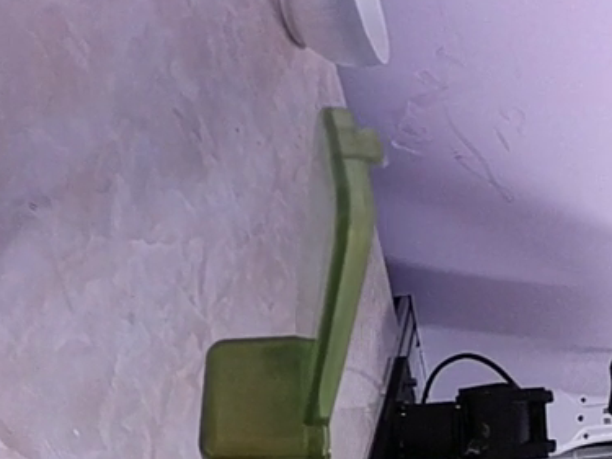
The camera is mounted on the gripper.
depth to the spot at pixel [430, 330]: 74.4 cm.
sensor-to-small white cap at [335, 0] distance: 38.8 cm.
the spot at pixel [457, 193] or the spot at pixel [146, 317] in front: The spot at pixel [146, 317].
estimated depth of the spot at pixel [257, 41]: 37.2 cm.
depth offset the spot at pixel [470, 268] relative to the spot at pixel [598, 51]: 13.9 cm.
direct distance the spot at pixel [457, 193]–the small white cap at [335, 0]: 33.9 cm.
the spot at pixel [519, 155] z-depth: 62.8 cm.
